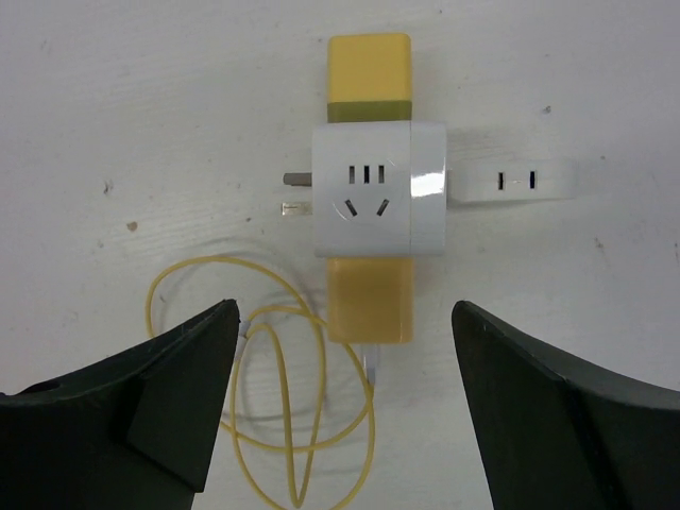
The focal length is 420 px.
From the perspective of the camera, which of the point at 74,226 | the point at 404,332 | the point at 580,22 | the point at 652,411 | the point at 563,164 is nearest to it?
the point at 652,411

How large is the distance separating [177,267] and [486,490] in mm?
234

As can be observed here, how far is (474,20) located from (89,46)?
218mm

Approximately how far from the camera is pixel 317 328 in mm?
251

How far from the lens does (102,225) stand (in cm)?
25.1

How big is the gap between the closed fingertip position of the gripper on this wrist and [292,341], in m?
0.113

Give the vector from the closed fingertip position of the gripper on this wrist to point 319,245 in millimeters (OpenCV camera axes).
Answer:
(-12, -25, 37)

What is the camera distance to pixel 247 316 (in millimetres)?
250

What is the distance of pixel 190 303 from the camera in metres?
0.254

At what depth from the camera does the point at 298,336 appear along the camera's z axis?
0.252 meters

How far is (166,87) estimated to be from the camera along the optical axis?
23.9 centimetres

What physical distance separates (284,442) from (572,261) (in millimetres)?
204

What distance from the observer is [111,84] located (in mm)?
240

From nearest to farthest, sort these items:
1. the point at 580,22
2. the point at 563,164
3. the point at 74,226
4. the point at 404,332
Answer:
1. the point at 563,164
2. the point at 404,332
3. the point at 580,22
4. the point at 74,226

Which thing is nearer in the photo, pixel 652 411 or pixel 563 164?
pixel 652 411

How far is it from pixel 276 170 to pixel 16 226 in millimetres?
166

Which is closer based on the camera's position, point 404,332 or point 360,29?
point 404,332

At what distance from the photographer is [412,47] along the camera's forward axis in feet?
0.750

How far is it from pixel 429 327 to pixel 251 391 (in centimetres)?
11.6

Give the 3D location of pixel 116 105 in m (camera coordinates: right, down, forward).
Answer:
(-0.136, -0.091, 0.242)

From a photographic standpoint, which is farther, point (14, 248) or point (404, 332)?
point (14, 248)

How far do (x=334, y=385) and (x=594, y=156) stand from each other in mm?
199

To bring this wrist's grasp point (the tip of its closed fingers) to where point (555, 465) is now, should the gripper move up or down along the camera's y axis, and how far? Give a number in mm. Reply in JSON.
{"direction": "down", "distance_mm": 19}

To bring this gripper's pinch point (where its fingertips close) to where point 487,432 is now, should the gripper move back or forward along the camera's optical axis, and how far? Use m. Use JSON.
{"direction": "back", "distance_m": 0.036}

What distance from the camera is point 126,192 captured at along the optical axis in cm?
24.7

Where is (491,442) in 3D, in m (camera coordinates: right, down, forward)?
(0.038, 0.048, 0.109)

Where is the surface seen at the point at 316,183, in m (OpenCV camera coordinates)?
(-0.014, -0.034, 0.183)
